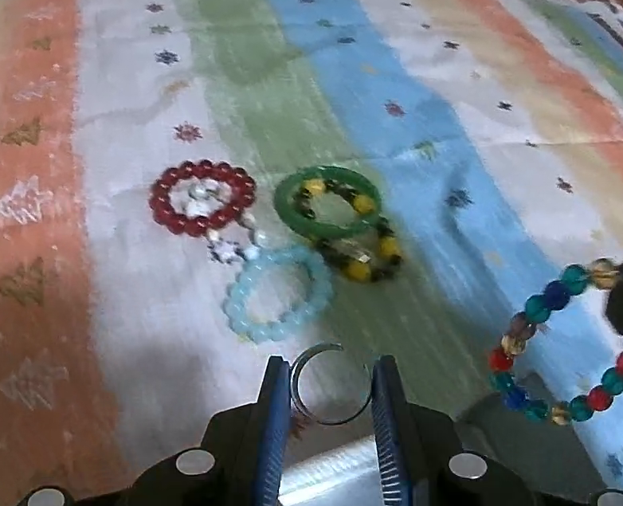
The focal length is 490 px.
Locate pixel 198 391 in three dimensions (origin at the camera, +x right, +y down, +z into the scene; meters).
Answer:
(-0.061, 0.074, 0.252)

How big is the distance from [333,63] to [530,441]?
0.39m

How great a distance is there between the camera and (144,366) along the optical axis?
0.832 feet

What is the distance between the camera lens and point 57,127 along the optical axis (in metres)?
0.35

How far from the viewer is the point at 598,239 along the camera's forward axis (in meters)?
0.40

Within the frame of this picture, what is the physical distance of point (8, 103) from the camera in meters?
0.36

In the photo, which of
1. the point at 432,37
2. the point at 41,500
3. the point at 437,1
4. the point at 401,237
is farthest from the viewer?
the point at 437,1

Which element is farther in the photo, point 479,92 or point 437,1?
point 437,1

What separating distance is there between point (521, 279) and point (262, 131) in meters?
0.24

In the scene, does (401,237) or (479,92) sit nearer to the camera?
(401,237)

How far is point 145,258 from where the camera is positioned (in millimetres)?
298

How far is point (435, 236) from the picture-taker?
359 millimetres

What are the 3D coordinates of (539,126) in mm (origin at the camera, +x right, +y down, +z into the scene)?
(251, -141, 487)

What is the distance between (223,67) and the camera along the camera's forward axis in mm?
437

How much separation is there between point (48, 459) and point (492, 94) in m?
0.53

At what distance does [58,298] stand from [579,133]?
55.1 centimetres

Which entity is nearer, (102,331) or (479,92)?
(102,331)

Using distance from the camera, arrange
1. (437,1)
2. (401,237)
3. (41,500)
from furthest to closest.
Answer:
1. (437,1)
2. (401,237)
3. (41,500)

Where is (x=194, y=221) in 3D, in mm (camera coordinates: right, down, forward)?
(-78, -21, 321)

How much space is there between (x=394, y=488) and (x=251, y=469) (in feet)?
0.09

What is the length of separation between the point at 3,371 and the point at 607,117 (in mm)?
698

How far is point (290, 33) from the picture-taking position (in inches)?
19.54

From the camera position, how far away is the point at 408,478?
0.07 m
